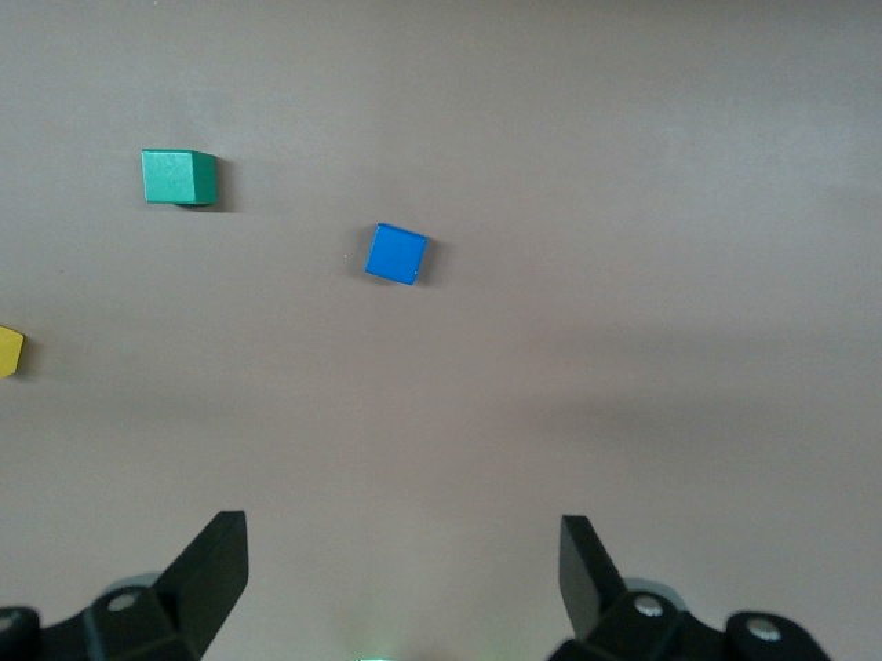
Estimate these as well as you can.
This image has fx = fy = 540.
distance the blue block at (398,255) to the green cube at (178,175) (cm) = 22.0
